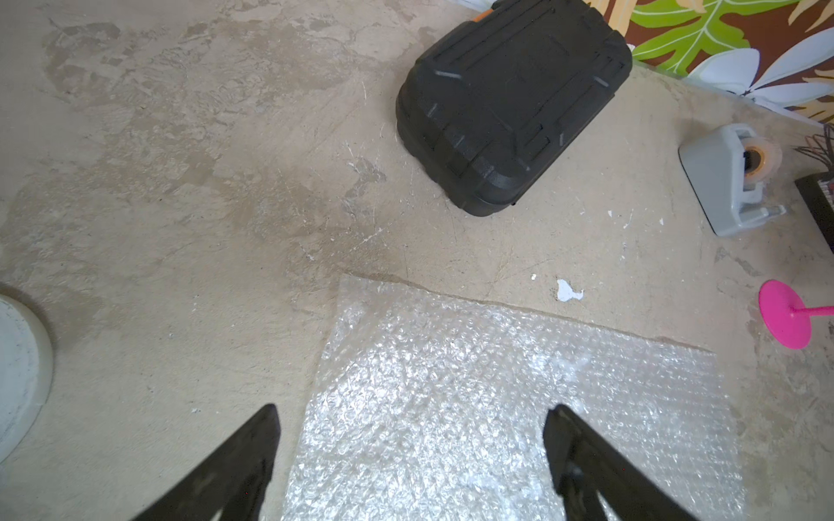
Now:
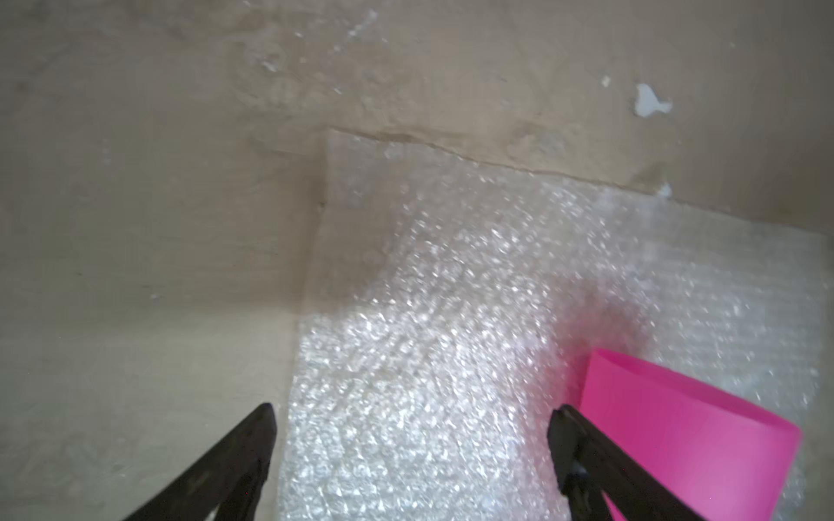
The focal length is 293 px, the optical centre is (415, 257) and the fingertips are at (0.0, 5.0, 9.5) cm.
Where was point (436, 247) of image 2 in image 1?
[409, 355]
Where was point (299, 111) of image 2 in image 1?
[323, 285]
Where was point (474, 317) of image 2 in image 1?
[438, 412]
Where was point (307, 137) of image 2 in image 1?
[325, 302]
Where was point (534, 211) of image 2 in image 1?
[480, 330]
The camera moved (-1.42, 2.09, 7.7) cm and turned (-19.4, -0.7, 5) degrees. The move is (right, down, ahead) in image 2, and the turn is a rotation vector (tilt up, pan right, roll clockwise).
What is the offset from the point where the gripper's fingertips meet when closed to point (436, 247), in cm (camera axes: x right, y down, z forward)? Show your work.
Match in image 1: (409, 355)
Lens distortion: small, but non-square pixels can throw off triangulation
Estimated depth ≈ 17.6 cm
Right of the camera = (x - centre x) * depth / focal length = (436 - 415) * 17.6 / 293 = 1.3 cm
Down from the camera = (y - centre y) * depth / focal length = (247 - 257) * 17.6 / 293 = -0.6 cm
From the fingertips = (right, down, depth) - fingertips = (1.3, -0.6, 17.6) - (0.0, 5.0, 9.5) = (1.3, -5.6, 8.1) cm
Between the fingers? no
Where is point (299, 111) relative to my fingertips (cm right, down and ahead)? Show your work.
Match in image 1: (323, 285)
Lens distortion: small, but non-square pixels can throw off triangulation
Estimated depth ≈ 15.9 cm
Right of the camera ≈ -6.3 cm
Down from the camera ≈ -7.4 cm
From the fingertips = (right, down, depth) - fingertips = (-6.3, -7.4, 15.9) - (0.0, 5.0, 9.5) = (-6.3, -12.4, 6.4) cm
Between the fingers? no
